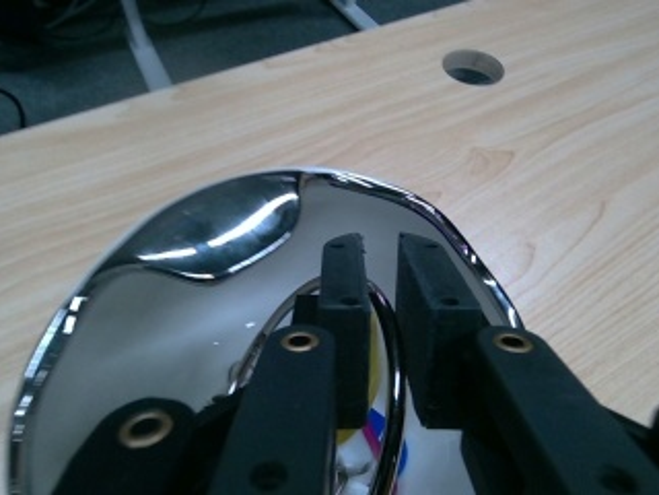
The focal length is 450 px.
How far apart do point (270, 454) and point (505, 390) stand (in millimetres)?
32

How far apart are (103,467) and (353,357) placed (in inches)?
1.62

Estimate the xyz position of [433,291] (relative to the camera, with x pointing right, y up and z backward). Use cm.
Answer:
(1.9, -0.8, -8.1)

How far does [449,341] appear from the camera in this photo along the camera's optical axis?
76 millimetres

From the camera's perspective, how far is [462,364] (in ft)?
0.248

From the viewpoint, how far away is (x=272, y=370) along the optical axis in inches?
2.49

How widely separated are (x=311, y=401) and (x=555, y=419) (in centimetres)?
3.0

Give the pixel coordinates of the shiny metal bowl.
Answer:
[209, 279]

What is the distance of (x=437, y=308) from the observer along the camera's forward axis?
7.5 centimetres

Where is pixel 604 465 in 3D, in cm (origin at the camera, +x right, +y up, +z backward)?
(3.0, -2.3, -4.7)

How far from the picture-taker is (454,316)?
7.5 centimetres

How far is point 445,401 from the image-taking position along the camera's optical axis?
0.079 metres

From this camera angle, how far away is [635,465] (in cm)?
4.7

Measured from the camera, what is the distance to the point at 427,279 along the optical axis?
8.5cm
